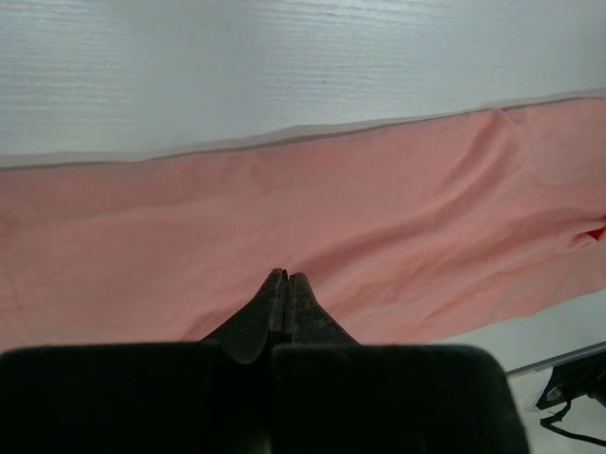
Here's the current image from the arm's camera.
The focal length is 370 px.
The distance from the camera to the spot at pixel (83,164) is 17.2 cm.
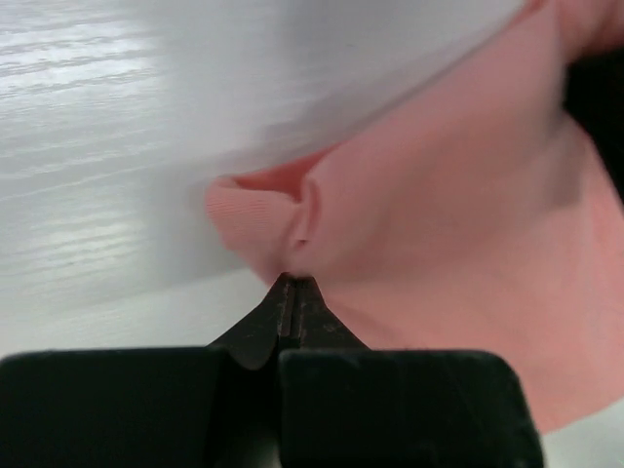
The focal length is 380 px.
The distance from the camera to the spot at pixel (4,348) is 14.4 cm.
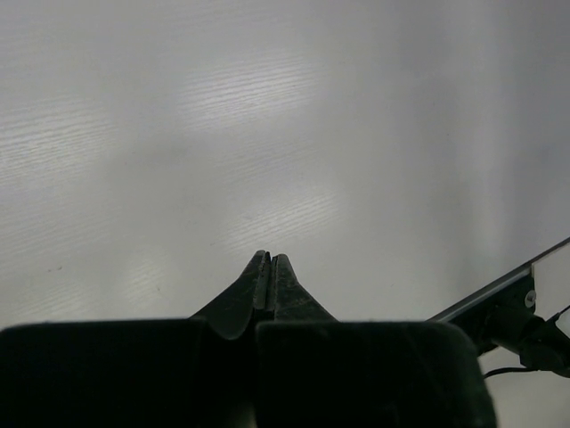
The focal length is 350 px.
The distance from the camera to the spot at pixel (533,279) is 55.8 cm.
